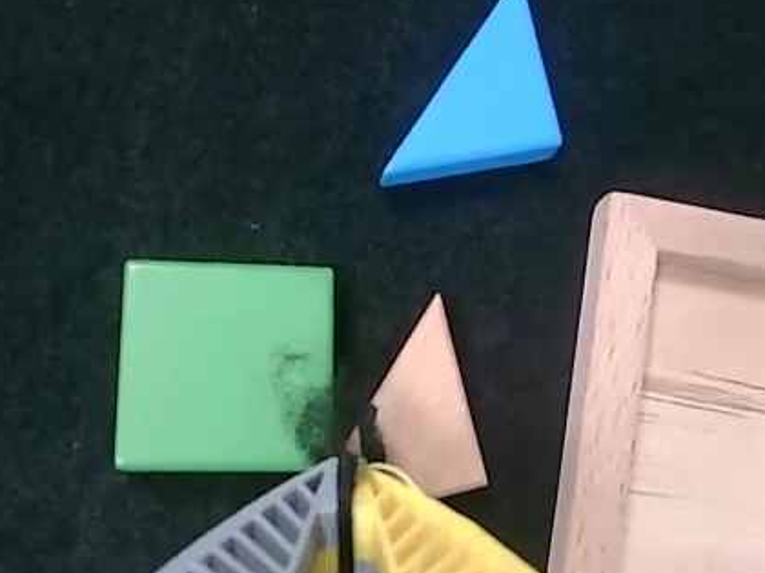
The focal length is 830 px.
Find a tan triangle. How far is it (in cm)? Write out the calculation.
Position in the image: (427, 406)
Edge pixels: (369, 413), (462, 389)
Size in the image = √((462 − 369)² + (413 − 389)²) = 96 px
Real size ≈ 1.7 cm
Distance from the camera = focal length × real size ÷ size in the image = 830 × 1.7 ÷ 96 = 14.7 cm
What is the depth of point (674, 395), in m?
0.151
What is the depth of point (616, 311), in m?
0.147
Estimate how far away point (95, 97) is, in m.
0.149
